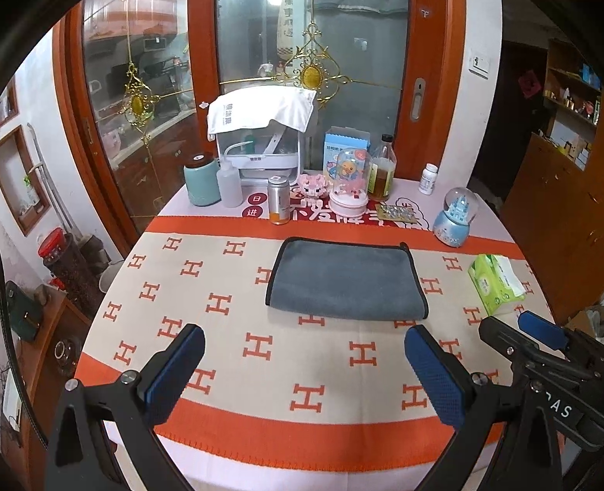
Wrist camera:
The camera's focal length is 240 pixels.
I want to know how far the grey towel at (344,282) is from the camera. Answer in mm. 450
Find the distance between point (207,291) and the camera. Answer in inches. 17.5
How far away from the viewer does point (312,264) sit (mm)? 484
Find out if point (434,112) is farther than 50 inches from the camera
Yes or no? no
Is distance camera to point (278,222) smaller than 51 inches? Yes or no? yes
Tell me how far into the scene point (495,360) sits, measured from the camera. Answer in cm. 31.6
